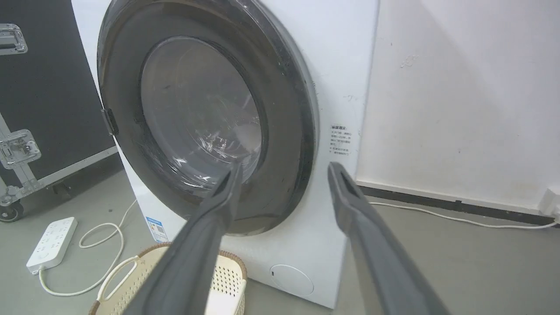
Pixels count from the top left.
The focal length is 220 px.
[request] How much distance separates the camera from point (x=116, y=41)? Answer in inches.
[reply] 15.1 inches
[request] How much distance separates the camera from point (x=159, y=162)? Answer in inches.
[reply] 20.1 inches
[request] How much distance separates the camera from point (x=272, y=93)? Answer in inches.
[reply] 12.0 inches
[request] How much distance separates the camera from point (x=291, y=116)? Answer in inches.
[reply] 11.8 inches
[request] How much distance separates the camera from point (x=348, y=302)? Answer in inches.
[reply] 22.1 inches
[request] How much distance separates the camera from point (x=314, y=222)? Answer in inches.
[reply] 16.4 inches
